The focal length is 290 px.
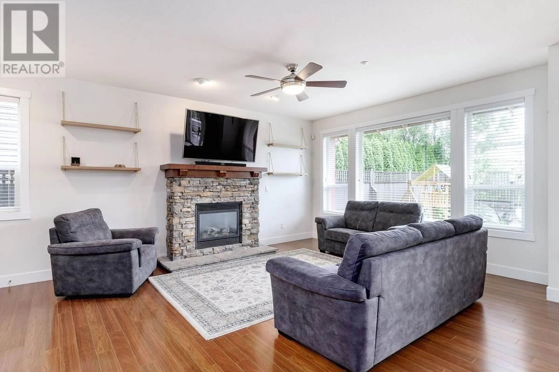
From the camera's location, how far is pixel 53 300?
3.21 m

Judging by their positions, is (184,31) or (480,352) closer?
(480,352)

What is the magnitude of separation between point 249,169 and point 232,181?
0.38 metres

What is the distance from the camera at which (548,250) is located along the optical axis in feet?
10.7

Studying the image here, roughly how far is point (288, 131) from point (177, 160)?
261 cm

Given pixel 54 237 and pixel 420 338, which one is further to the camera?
pixel 54 237

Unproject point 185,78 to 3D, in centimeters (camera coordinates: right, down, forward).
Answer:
(-132, -152, 409)

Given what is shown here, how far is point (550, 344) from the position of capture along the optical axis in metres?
2.31

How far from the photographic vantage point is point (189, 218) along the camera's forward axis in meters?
4.82

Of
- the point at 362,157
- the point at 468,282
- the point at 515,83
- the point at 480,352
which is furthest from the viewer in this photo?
the point at 362,157

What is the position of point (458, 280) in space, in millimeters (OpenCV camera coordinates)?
(1633, 867, 2658)

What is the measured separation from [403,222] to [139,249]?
3.91 meters

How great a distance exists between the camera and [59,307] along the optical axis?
3029 millimetres

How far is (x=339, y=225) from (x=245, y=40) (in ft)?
12.1

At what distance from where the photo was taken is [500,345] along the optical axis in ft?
7.55

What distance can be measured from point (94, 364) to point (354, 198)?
5029 millimetres

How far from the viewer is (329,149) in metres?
6.70

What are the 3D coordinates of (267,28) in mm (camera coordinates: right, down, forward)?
(-112, -1506, 2775)

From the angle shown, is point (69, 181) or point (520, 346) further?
point (69, 181)

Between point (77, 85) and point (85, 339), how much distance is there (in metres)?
3.48

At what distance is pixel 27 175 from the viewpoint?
12.4 feet

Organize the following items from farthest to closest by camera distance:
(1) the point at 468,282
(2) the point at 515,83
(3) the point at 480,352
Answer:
(2) the point at 515,83, (1) the point at 468,282, (3) the point at 480,352

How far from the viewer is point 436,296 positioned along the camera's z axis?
94.8 inches
